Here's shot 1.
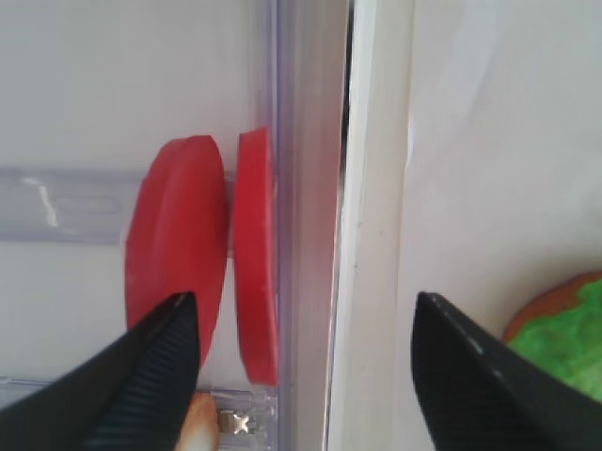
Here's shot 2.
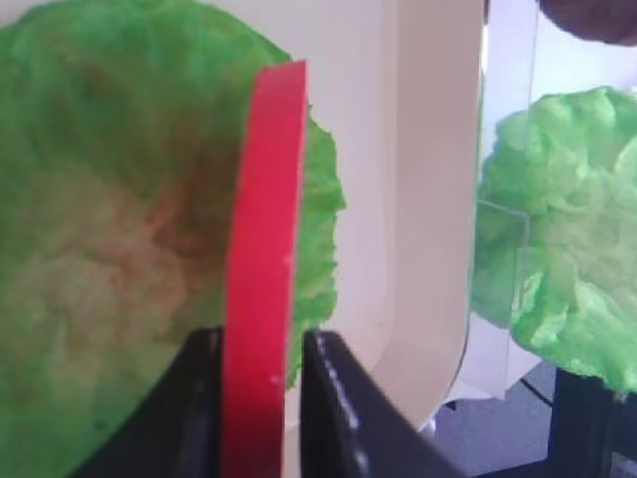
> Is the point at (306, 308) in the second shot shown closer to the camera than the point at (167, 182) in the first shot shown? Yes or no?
No
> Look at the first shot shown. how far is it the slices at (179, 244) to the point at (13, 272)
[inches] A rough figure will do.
5
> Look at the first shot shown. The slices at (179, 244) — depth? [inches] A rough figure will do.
5
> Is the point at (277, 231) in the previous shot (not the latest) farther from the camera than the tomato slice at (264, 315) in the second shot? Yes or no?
Yes
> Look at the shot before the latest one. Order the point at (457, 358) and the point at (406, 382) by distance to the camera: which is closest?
point at (457, 358)
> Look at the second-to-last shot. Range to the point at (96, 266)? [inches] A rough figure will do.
8
